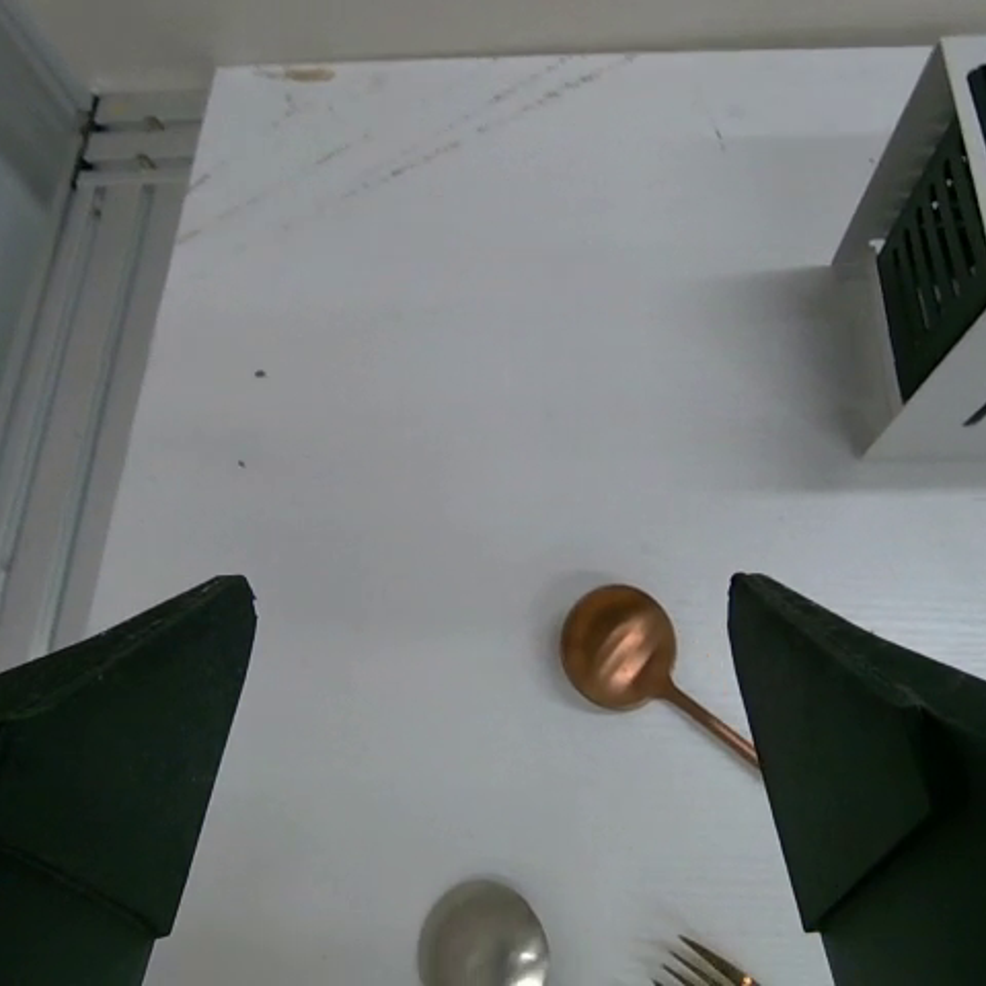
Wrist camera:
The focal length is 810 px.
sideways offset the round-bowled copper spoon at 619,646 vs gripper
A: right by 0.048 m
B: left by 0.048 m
A
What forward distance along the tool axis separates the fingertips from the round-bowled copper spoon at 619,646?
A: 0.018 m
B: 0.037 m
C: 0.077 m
C
